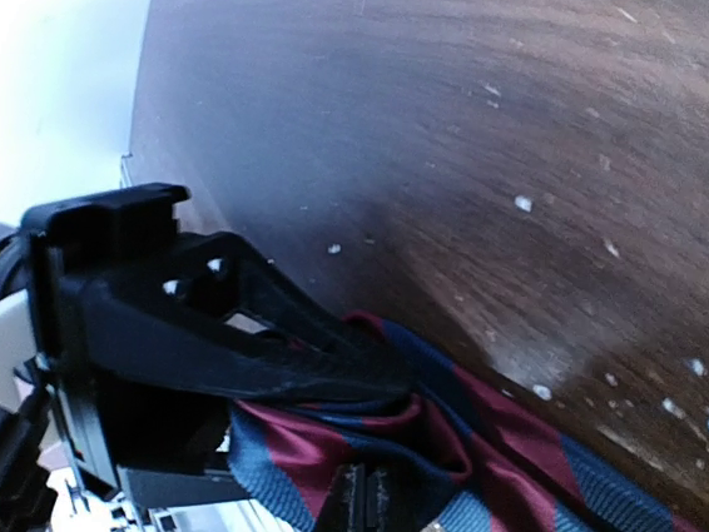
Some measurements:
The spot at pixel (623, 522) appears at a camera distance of 6.6 cm.
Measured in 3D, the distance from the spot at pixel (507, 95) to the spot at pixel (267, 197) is 12.1 cm.
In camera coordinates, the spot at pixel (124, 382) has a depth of 10.3 cm.
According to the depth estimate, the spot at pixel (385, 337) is 12.0 cm from the camera.
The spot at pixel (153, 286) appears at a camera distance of 9.7 cm.
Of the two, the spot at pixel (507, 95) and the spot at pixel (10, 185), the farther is the spot at pixel (10, 185).
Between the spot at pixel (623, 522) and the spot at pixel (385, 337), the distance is 8.0 cm.
